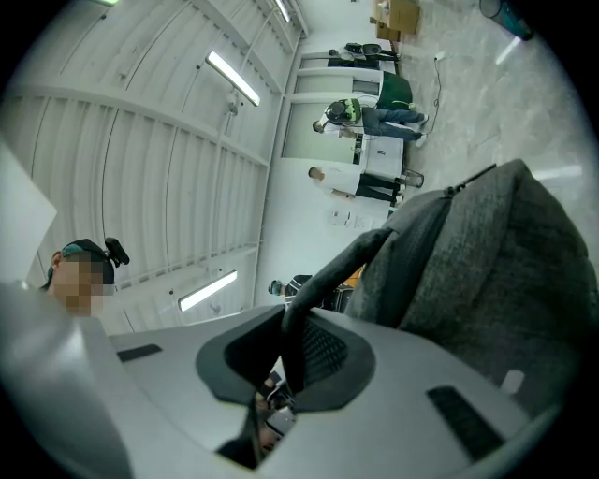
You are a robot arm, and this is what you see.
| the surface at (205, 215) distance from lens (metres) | 1.8 |
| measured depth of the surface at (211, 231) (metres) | 1.9 |
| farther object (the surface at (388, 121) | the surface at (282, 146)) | surface at (282, 146) |
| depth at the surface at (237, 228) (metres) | 2.6 |
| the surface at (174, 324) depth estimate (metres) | 1.5 |
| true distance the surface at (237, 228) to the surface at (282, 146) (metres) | 2.0 |
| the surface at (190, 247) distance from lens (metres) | 1.7 |
